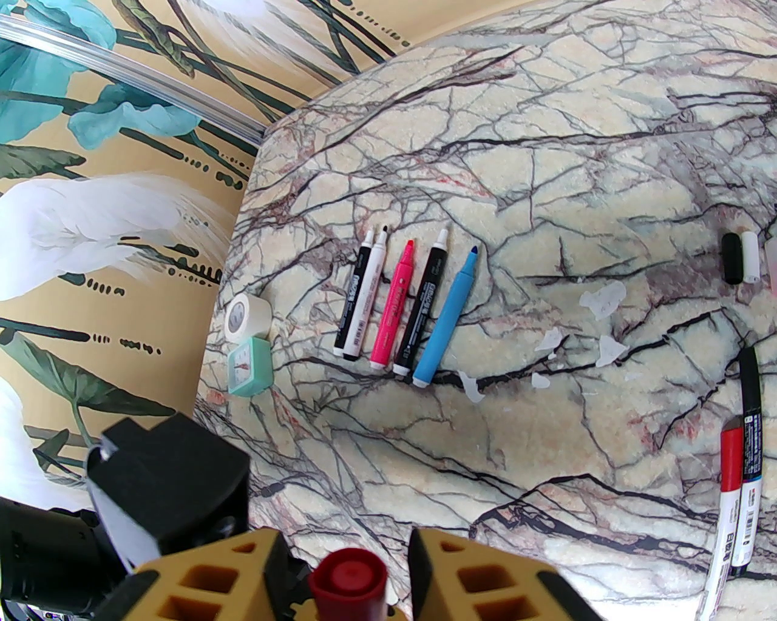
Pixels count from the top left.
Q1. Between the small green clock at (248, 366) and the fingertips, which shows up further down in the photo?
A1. the fingertips

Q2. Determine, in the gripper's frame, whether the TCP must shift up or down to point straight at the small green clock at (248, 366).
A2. down

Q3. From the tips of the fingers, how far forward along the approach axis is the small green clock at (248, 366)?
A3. 344 millimetres

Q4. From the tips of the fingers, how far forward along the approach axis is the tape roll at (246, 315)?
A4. 393 millimetres

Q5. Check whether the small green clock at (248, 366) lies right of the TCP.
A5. no

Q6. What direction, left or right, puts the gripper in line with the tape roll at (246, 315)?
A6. left

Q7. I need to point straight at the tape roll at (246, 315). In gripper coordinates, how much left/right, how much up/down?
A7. left 132 millimetres, then down 148 millimetres

